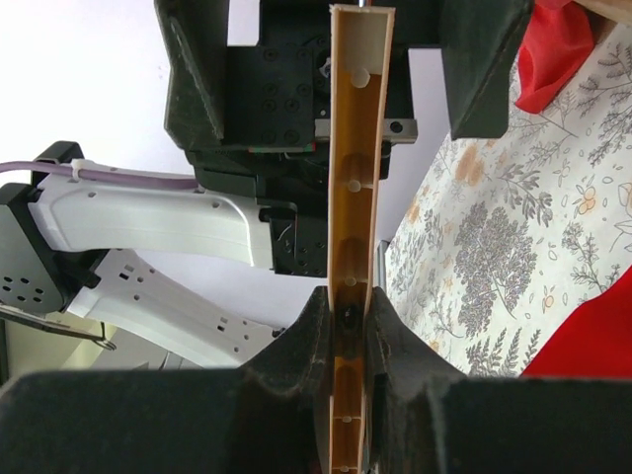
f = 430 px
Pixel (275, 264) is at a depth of 13.0 inches.
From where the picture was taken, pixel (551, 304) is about 10.1 inches away.
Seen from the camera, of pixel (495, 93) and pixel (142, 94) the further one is pixel (142, 94).
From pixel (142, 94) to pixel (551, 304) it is 24.4 inches.
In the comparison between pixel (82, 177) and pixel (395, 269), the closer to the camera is pixel (82, 177).
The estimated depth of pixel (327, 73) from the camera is 8.6 inches.
